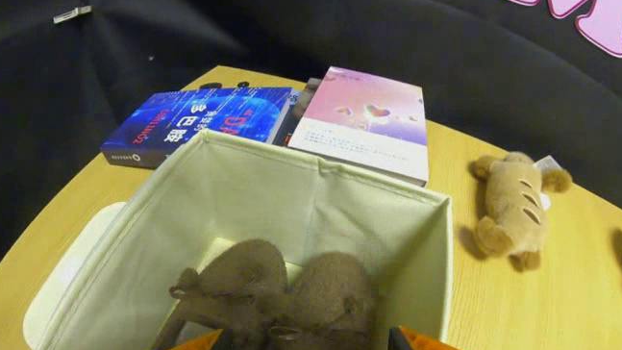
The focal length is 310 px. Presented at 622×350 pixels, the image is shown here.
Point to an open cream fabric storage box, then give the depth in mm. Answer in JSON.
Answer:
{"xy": [426, 275], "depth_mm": 184}

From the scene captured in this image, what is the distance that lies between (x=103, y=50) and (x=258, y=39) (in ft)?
1.34

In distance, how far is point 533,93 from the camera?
1.680 feet

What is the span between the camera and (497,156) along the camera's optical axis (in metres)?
0.52

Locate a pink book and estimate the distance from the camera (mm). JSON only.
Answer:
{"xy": [367, 122], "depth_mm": 387}

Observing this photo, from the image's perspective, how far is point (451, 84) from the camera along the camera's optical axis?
57.2 cm

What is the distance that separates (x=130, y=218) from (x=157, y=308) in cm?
10.2

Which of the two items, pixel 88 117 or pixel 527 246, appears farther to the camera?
pixel 88 117

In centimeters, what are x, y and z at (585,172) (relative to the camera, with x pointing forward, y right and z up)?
(57.2, 69.1, 3.6)

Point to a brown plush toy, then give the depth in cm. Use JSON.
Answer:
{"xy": [511, 208], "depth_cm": 35.1}

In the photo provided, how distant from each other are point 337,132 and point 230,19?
0.47m

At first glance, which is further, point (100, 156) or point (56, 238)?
point (100, 156)

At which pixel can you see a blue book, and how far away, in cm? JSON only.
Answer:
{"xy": [194, 123], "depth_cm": 41.2}

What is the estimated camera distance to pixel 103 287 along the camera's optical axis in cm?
15.3

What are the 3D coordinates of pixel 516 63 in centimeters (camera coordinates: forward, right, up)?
(48.4, 39.3, 26.4)

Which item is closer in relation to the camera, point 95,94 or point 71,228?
point 71,228

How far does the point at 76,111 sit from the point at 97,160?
13.57 inches

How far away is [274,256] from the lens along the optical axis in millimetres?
275

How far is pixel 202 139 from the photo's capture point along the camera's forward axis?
0.23m

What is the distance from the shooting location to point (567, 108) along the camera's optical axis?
0.49 meters

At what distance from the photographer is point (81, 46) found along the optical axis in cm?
56.1
